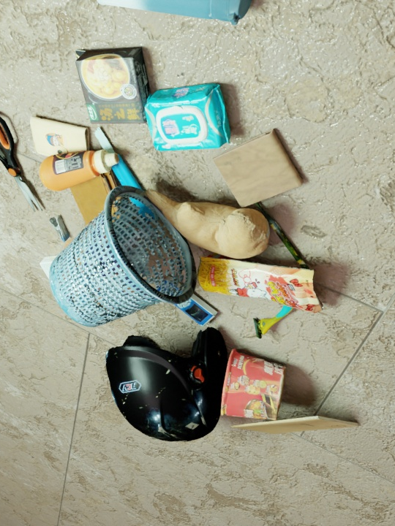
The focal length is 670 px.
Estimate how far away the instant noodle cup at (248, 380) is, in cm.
133.3
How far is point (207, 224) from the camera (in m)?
1.102
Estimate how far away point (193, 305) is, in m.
1.327
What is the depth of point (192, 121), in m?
1.030
